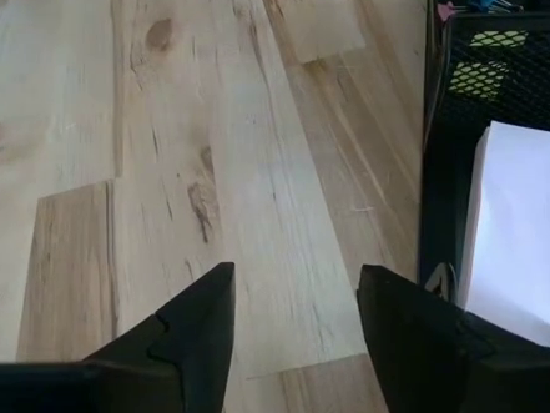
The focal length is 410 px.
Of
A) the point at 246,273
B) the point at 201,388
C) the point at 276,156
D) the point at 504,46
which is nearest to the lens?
the point at 201,388

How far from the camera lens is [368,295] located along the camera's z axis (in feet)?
0.32

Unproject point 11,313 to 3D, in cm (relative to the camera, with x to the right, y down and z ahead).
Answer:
(-10.9, 4.4, 16.4)

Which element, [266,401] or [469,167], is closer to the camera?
[266,401]

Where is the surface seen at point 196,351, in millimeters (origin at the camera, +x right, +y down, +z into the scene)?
(-13, 24, 66)

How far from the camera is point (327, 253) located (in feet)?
0.51

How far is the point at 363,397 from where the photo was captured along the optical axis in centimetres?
12.9

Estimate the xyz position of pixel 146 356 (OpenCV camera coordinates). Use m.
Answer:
(-0.019, 0.022, 0.060)

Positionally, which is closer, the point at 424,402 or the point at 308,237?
the point at 424,402

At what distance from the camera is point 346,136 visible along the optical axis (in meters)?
0.18

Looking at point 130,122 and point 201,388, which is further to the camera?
point 130,122

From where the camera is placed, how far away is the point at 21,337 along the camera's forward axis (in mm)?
157

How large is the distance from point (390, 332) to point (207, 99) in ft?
0.52

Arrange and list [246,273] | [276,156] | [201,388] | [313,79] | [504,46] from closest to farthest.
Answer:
[201,388] < [504,46] < [246,273] < [276,156] < [313,79]

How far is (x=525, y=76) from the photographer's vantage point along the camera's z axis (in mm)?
138

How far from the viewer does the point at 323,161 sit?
17.8 cm

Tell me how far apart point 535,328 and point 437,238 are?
0.148 feet

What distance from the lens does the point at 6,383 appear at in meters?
0.04

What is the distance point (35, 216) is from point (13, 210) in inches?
0.59

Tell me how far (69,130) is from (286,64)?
0.395ft

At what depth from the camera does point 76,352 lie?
0.15 meters

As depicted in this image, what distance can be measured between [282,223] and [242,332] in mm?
45

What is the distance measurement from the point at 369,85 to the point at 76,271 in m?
0.16
